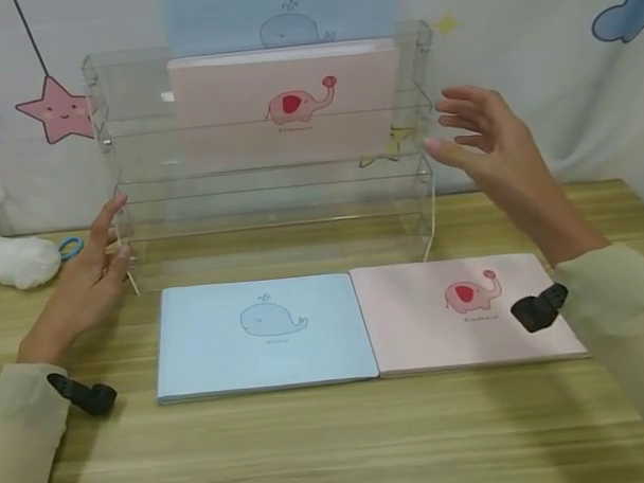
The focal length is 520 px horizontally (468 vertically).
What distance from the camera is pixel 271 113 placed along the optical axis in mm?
530

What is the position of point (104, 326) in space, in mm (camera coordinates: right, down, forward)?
(-256, 112, 594)

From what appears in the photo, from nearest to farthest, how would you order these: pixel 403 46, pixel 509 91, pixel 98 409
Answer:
pixel 98 409, pixel 403 46, pixel 509 91

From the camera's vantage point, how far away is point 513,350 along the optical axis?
59.0 centimetres

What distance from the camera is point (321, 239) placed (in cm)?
69.9

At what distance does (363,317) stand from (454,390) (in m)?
0.12

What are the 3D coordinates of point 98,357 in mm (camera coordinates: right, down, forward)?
(-249, 144, 567)

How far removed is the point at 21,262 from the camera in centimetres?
58.7

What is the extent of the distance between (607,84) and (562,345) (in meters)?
0.35

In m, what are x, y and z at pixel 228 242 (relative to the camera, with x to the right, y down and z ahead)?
(-0.126, 0.002, 0.692)

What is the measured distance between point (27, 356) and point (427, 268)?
45.1 centimetres

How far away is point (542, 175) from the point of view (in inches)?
18.34

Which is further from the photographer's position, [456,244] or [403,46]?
[456,244]

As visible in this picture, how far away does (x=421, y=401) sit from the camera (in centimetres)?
55.3

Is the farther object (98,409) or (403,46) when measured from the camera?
(403,46)

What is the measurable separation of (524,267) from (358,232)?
0.20 metres

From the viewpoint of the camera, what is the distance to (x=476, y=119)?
0.54 meters

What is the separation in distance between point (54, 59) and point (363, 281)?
45.2 centimetres

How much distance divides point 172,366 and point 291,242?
9.31 inches

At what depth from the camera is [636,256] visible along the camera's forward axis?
42.4 cm

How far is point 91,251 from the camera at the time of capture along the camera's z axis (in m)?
0.54

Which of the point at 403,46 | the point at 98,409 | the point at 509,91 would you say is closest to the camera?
the point at 98,409
